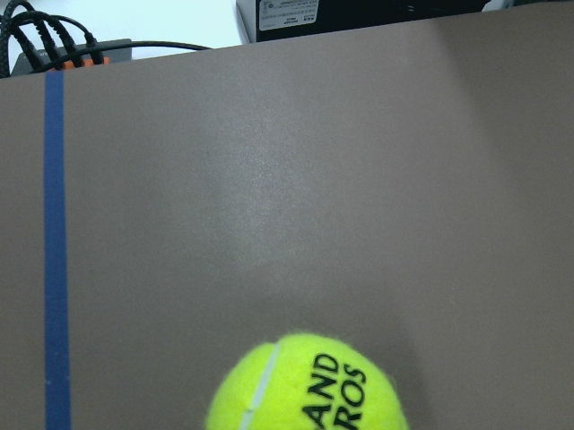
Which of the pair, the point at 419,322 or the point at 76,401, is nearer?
the point at 76,401

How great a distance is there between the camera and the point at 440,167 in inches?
9.05

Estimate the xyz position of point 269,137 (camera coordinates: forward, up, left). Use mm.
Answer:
(230, 42, 10)

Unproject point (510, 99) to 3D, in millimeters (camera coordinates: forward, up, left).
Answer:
(252, 69, -136)

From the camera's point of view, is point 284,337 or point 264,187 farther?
point 264,187

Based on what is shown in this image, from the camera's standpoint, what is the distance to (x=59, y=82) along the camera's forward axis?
0.236m

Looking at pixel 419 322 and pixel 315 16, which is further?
pixel 315 16

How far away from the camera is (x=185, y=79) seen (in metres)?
0.242

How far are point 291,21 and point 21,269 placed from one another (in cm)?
27.7

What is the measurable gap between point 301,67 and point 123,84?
105 mm

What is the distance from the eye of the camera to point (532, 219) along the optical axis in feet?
0.725

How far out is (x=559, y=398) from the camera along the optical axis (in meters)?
0.186

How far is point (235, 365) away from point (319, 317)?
0.044 metres

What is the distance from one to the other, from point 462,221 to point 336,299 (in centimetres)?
8.0

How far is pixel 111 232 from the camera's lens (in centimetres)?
20.4

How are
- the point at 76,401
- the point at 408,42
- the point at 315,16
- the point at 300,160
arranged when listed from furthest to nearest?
the point at 315,16, the point at 408,42, the point at 300,160, the point at 76,401

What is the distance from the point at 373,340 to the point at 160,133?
155 millimetres

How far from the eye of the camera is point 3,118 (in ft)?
0.737

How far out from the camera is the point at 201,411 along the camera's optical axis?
0.576ft

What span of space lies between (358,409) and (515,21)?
276 mm

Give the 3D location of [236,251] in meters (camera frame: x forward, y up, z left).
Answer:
(0.204, -0.019, 0.025)

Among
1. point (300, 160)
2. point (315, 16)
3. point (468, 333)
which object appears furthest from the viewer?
point (315, 16)

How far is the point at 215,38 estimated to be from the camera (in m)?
0.382
